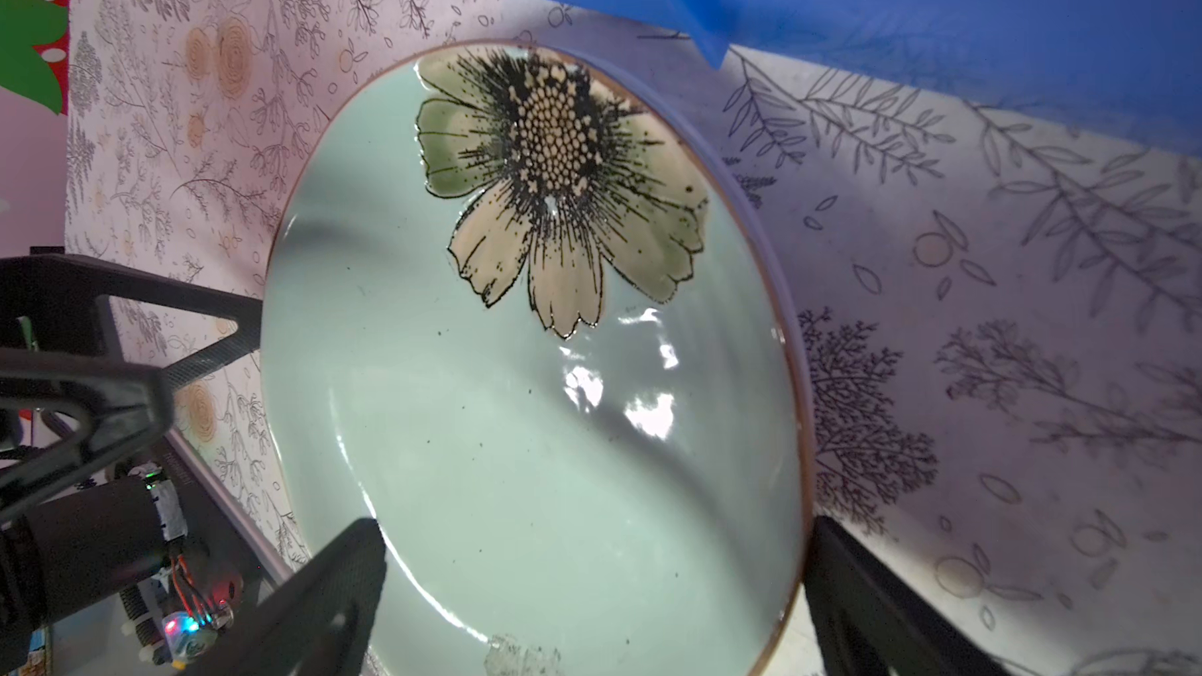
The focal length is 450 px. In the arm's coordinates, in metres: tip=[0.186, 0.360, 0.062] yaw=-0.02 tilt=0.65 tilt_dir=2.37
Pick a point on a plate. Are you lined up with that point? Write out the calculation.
Plate: at (535, 372)
Where the gripper would land if lowered vertically: (643, 485)
Error right in the image ≈ -0.036 m
Error up in the image ≈ 0.025 m
Image right, in the arm's axes = (cos(yaw), sin(yaw)) = (cos(-0.02), sin(-0.02)) = (1.000, -0.020)
Image up, in the arm's axes = (-sin(yaw), cos(yaw)) = (0.020, 1.000)
Move = error right × image right + error up × image up = -0.036 × (1.000, -0.020) + 0.025 × (0.020, 1.000) = (-0.035, 0.026) m
Goal = tip + move = (0.186, 0.360) + (-0.035, 0.026) = (0.151, 0.386) m
Length of the move = √((-0.035)² + 0.026²) = 0.044 m
Lined up (within 0.02 m)? 0.044 ≥ 0.02, so no
